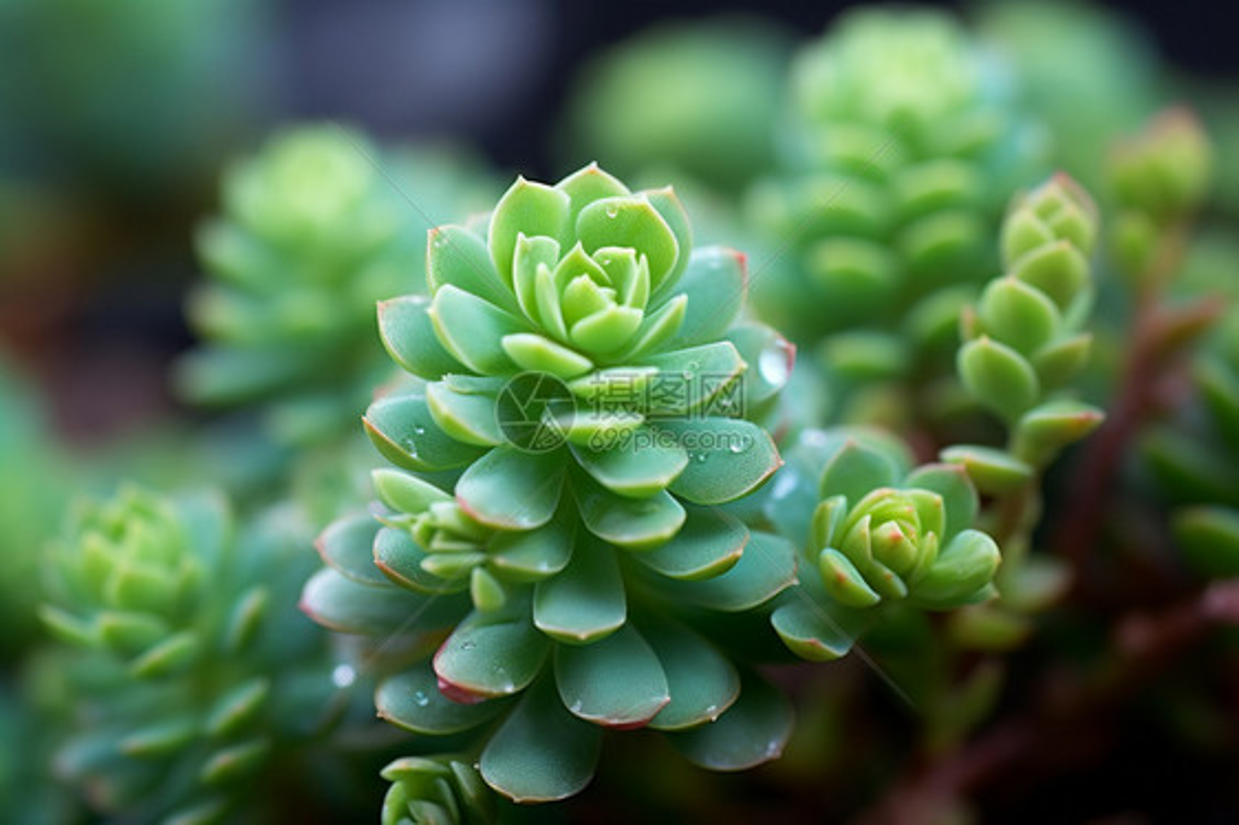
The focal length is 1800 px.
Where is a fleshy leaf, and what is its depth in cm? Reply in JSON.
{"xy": [371, 605], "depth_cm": 18.4}
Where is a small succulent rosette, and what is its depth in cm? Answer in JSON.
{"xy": [567, 493], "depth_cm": 18.0}
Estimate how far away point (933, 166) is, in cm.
22.4
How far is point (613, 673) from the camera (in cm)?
17.4
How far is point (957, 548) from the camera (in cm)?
17.6
